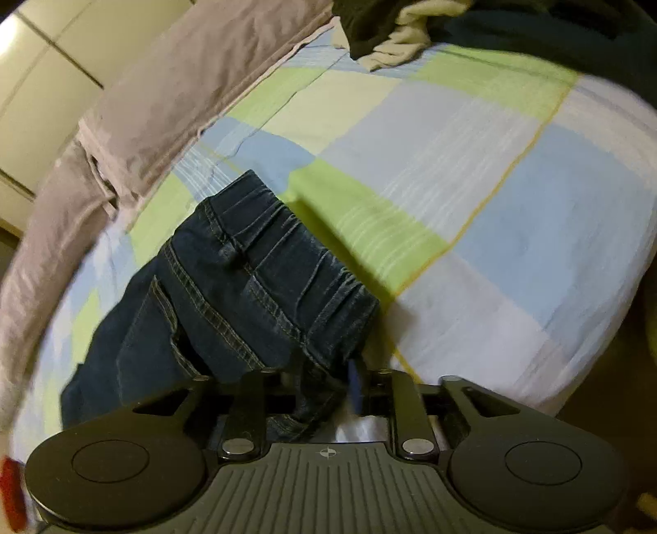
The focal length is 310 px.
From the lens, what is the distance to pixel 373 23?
0.286 m

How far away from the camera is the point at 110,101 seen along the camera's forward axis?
486 mm

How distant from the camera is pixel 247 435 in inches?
2.40

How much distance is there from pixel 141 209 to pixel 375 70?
466 mm

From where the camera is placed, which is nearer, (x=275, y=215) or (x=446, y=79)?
(x=275, y=215)

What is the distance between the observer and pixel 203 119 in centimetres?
48.8

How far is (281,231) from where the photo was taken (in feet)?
0.567

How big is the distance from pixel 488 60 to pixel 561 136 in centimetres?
14.8

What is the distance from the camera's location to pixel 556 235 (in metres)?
0.155

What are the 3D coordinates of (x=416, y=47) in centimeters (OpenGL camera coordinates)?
(10.9, 29.7, -28.7)

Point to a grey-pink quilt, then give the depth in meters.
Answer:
(184, 69), 0.474 meters

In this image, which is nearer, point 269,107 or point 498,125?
point 498,125

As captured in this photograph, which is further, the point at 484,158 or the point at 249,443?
the point at 484,158

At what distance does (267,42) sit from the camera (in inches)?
18.74

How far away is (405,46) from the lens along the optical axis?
0.294 metres

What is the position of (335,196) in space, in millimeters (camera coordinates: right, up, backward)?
(6, 77, -261)

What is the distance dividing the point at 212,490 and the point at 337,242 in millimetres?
207

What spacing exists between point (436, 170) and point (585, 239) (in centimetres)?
12.7
